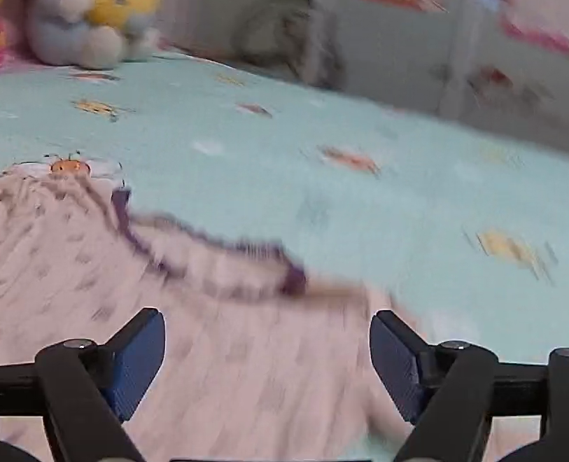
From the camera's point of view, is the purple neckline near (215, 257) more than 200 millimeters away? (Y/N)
Y.
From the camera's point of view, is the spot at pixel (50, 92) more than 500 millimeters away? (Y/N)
Y.
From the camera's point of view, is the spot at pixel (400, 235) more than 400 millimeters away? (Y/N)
Y.
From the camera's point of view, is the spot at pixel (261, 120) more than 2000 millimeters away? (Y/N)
N.
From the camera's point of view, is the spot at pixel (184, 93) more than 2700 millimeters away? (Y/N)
N.
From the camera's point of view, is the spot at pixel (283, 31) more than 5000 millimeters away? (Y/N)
N.
